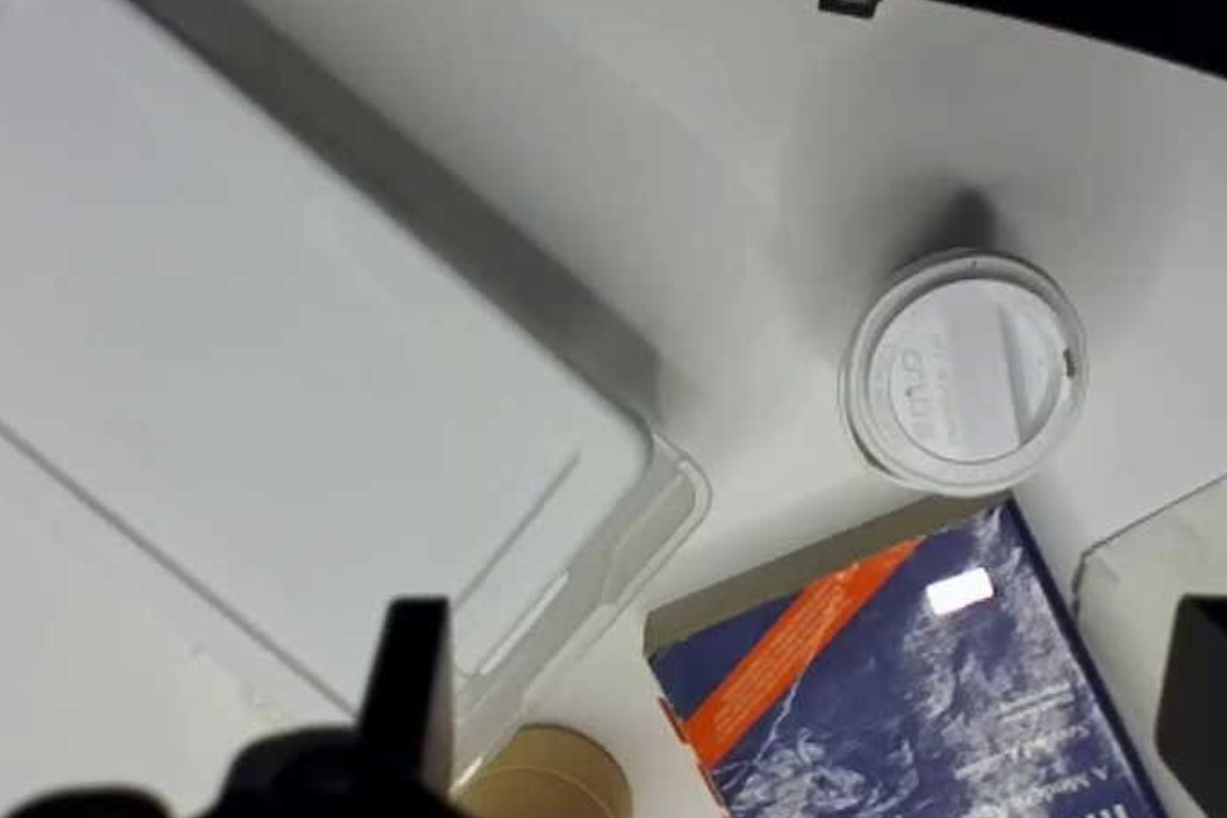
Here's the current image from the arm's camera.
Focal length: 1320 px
If a list named the container at (964, 368) as the bulky one and the lid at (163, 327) as the compact one, would the list contain an error?
Answer:
Yes
If the container at (964, 368) were tagged 'large' and the lid tagged 'small', would the tags be wrong?
Answer:
Yes
Pulling the container at (964, 368) toward the side edge of the photo it's closest to: right or left?
Answer:
Right
